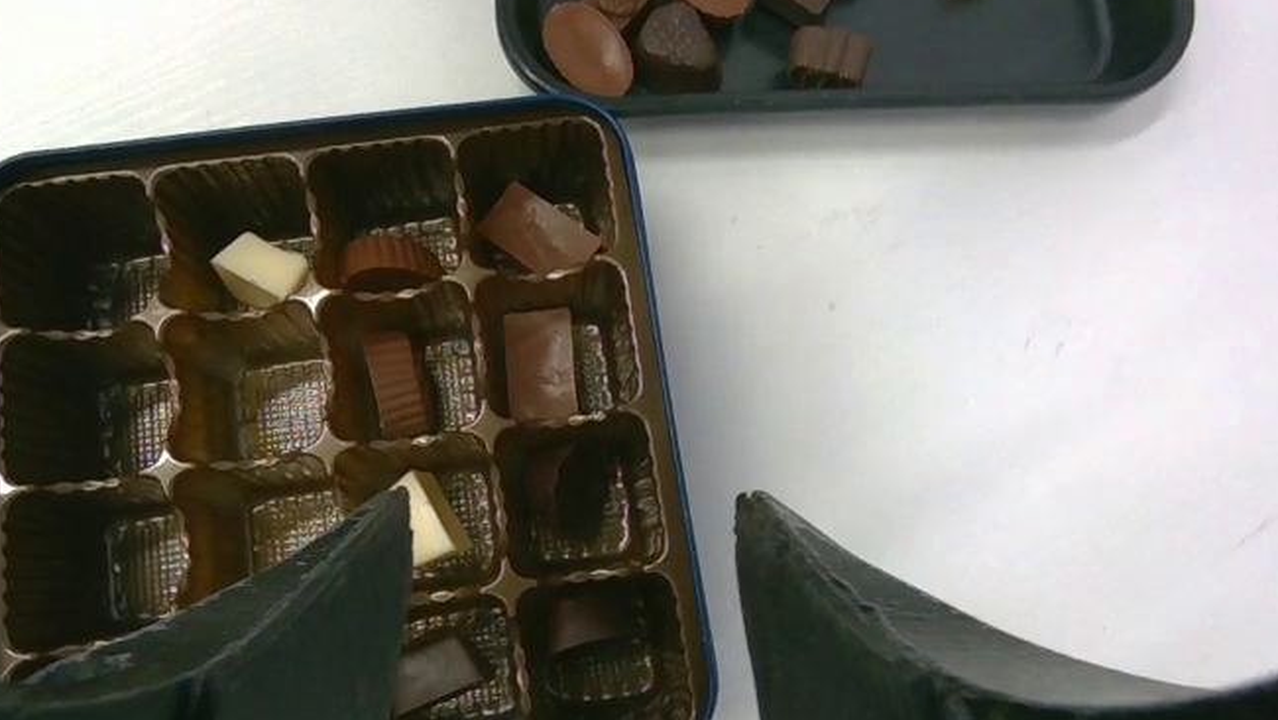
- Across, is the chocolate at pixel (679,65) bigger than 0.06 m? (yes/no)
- no
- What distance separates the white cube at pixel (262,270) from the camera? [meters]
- roughly 0.248 m
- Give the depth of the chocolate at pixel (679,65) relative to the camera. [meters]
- roughly 0.287 m
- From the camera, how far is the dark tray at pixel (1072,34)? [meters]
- roughly 0.311 m
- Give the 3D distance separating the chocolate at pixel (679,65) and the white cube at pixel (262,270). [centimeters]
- roughly 15.3 cm
